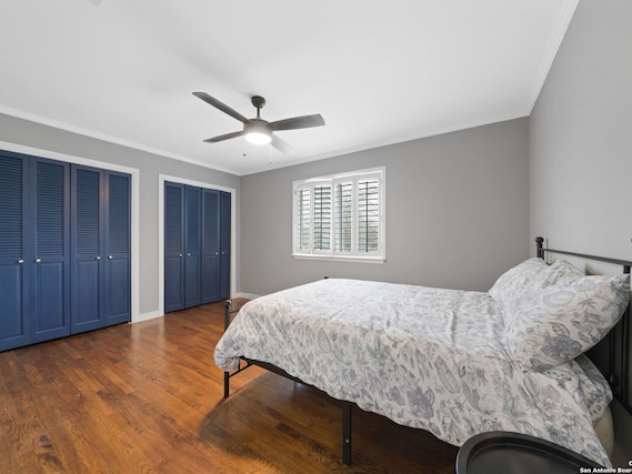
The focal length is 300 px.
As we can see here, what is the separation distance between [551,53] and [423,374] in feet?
7.84

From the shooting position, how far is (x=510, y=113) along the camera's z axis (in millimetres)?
3043

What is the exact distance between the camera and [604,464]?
1.11 m

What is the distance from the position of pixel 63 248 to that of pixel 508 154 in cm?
504

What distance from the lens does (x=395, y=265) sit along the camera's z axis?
3.85 meters

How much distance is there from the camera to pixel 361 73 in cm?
242

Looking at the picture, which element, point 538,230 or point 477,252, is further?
point 477,252

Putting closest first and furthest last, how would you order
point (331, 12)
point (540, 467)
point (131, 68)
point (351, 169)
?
point (540, 467) < point (331, 12) < point (131, 68) < point (351, 169)

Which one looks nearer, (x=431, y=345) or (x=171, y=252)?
(x=431, y=345)

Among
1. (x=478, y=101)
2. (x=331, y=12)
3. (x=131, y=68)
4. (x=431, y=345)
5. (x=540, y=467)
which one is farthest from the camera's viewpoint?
(x=478, y=101)

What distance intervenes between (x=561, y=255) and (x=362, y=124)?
227 centimetres

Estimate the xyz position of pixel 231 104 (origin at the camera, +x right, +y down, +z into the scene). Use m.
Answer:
(-0.82, -1.29, 2.93)

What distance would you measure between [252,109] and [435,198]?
2.29m

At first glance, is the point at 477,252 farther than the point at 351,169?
No

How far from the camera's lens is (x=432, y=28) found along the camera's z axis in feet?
6.39

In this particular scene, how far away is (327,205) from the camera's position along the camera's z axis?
457cm

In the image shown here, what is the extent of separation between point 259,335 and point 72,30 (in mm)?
2402

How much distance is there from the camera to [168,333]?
3.64 meters

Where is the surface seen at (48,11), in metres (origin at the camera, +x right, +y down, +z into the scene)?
(-1.64, -1.38, 1.85)

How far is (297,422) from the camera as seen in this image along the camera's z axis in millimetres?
2017

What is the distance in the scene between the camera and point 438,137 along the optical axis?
11.6ft

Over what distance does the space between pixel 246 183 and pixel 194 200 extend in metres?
1.05

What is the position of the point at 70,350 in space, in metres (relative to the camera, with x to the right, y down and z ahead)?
(-2.55, 1.18, 3.14)
